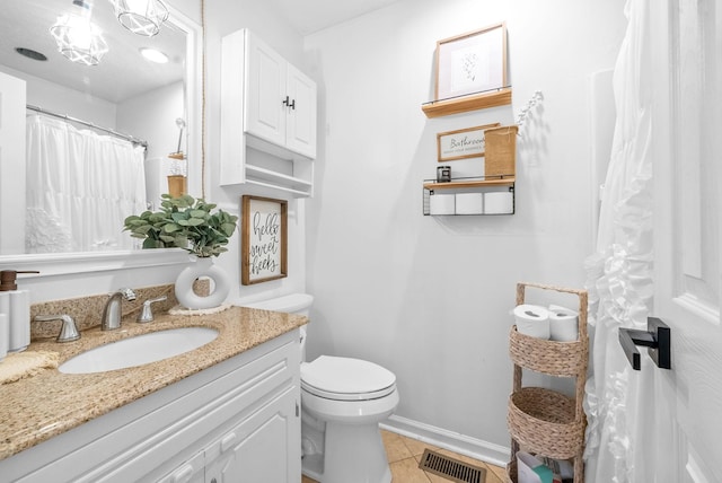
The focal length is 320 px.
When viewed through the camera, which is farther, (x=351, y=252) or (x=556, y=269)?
(x=351, y=252)

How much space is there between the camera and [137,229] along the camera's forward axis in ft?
3.93

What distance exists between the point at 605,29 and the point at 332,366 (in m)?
2.01

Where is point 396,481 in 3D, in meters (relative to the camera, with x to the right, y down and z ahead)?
(0.17, 1.14, 1.51)

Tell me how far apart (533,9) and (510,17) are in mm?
99

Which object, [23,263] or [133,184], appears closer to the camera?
[23,263]

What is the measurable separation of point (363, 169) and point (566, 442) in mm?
1619

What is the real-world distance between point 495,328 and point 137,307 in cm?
162

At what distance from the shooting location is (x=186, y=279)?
1.28 meters

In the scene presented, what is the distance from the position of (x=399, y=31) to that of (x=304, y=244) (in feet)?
4.67

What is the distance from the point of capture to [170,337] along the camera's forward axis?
44.8 inches

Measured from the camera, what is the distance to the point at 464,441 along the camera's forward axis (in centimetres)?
169

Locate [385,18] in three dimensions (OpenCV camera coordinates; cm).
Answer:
(14, -133, 189)

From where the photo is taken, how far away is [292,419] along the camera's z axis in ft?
3.76

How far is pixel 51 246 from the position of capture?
1011mm

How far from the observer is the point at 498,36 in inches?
62.7

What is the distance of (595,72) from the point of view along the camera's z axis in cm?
139

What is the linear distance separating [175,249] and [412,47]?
1644mm

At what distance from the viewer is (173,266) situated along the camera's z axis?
1382 millimetres

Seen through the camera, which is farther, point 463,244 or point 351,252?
point 351,252

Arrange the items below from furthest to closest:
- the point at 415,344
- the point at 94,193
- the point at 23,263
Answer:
the point at 415,344 > the point at 94,193 > the point at 23,263

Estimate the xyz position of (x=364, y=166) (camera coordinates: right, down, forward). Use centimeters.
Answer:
(2, -46, 196)

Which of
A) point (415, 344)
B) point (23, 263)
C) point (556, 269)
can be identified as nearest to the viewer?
point (23, 263)
